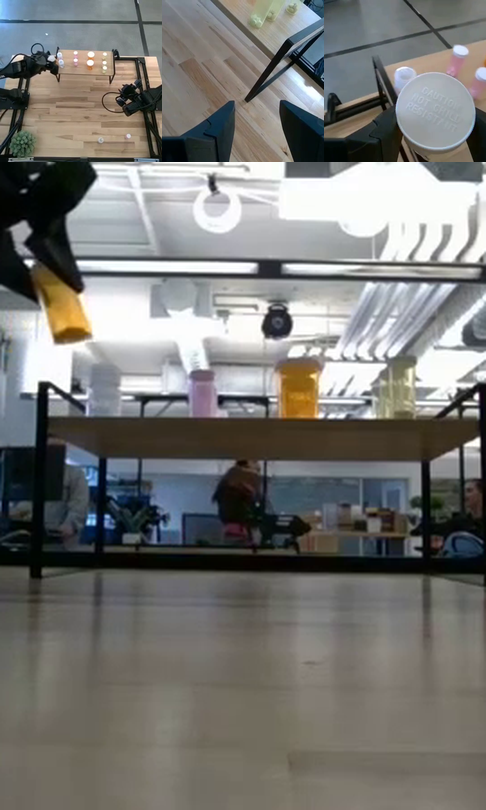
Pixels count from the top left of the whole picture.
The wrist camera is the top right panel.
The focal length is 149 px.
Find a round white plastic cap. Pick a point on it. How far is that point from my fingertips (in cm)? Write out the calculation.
Where the fingertips would meet: at (435, 110), depth ≈ 11.0 cm
Round white plastic cap: at (435, 111), depth ≈ 7.9 cm
Ahead = object depth − fingertip depth = 7.9 − 11.0 = -3.1 cm
Right of the fingertips ≈ -0.3 cm
Down from the fingertips ≈ -0.4 cm
Straight-line distance = √(ahead² + right² + down²) = √((-3.1)² + (-0.3)² + (-0.4)²) = 3.1 cm
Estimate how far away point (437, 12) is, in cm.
244.4
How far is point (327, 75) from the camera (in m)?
1.462
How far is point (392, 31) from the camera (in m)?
2.014
